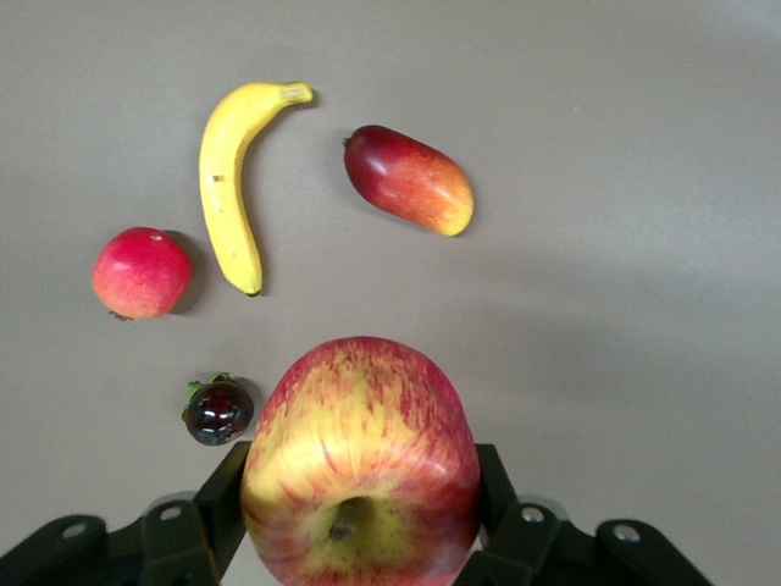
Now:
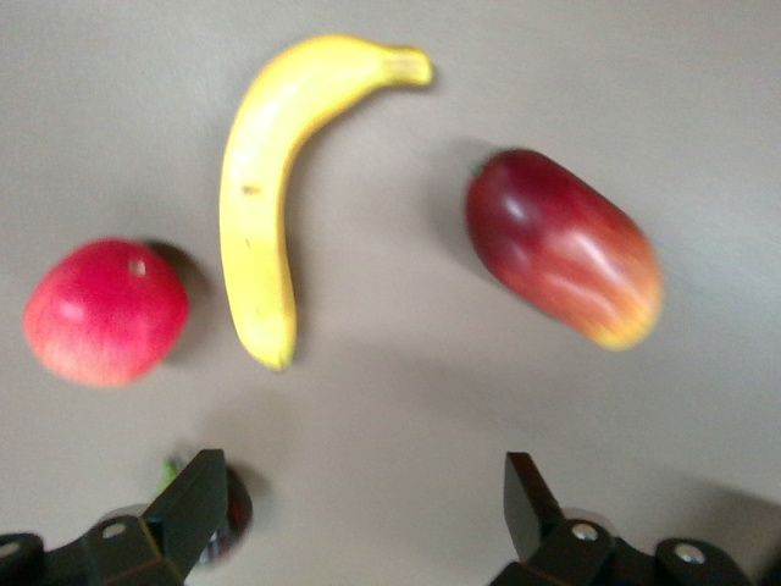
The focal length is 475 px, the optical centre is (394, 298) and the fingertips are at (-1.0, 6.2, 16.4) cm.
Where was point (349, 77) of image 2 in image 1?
[264, 104]
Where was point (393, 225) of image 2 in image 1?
[309, 190]
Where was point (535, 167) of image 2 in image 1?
[376, 133]
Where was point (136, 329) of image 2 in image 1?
[160, 274]
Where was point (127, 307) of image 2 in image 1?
[153, 260]
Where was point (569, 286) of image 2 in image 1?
[413, 201]
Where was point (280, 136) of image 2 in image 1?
[229, 144]
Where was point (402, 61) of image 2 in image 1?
[292, 90]
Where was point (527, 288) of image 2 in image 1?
[391, 208]
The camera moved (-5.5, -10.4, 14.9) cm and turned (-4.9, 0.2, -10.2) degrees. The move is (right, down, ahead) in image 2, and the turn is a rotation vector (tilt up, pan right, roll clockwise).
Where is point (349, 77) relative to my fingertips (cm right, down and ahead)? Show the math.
Same point in image 1: (264, 104)
Lens distortion: small
Without the rotation = (264, 104) rotated by (4.9, -0.2, 10.2) degrees = (298, 33)
Disparity in x = 298 - 349 = -51 px
Pixels from centre = 298 - 394 = -96 px
Depth = (focal length * move right - pixels from centre * move ahead) / disparity = (475 * (-5.5) - (-96) * 14.9) / (-51) = (-2612.5 - (-1430.4)) / (-51) = -1182.1 / (-51) = 23.2 cm
Right of the camera = (x - centre x) * depth / focal length = (349 - 394) * 23.2 / 475 = -2.2 cm
Down from the camera = (y - centre y) * depth / focal length = (77 - 298) * 23.2 / 475 = -10.8 cm
Offset = (right, down, depth) - fingertips = (-2.2, -10.8, 23.2) - (-1.0, 6.2, 16.4) = (-1.2, -17.0, 6.8) cm
Would closing now pinch that exact spot? no
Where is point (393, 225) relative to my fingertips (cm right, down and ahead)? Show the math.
Same point in image 1: (309, 190)
Lens distortion: small
Without the rotation = (309, 190) rotated by (4.9, -0.2, 10.2) degrees = (330, 132)
Disparity in y = 132 - 225 = -93 px
Pixels from centre = 132 - 298 = -166 px
Depth = (focal length * move down - pixels from centre * move ahead) / disparity = (475 * (-10.4) - (-166) * 14.9) / (-93) = (-4940 - (-2473.4)) / (-93) = -2466.6 / (-93) = 26.5 cm
Right of the camera = (x - centre x) * depth / focal length = (393 - 394) * 26.5 / 475 = -0.1 cm
Down from the camera = (y - centre y) * depth / focal length = (225 - 298) * 26.5 / 475 = -4.1 cm
Offset = (right, down, depth) - fingertips = (-0.1, -4.1, 26.5) - (-1.0, 6.2, 16.4) = (0.9, -10.3, 10.1) cm
Would closing now pinch that exact spot? no
